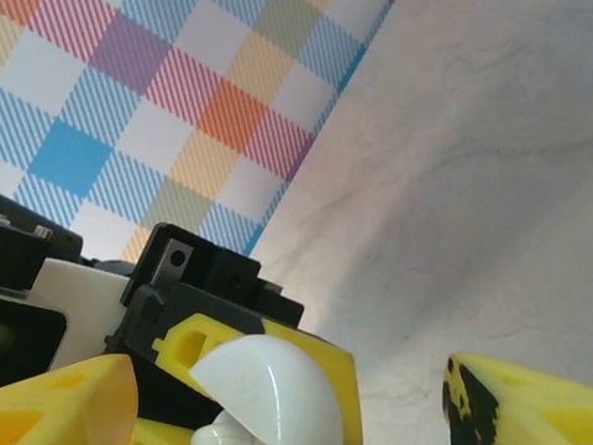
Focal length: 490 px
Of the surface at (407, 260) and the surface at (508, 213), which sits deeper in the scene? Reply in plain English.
From the camera's viewpoint, the farther of the surface at (407, 260) and the surface at (508, 213) is the surface at (407, 260).

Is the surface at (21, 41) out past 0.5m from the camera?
Yes

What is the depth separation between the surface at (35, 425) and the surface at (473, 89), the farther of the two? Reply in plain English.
The depth offset of the surface at (473, 89) relative to the surface at (35, 425) is 0.425m.

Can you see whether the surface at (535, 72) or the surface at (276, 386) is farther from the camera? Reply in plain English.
Of the two, the surface at (535, 72) and the surface at (276, 386), the farther is the surface at (535, 72).

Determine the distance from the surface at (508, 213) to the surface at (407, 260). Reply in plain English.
In the real scene, the surface at (508, 213) and the surface at (407, 260) are separated by 0.106m, point to point.

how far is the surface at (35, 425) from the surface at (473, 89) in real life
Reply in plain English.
The segment joining the surface at (473, 89) and the surface at (35, 425) has a length of 0.504m.

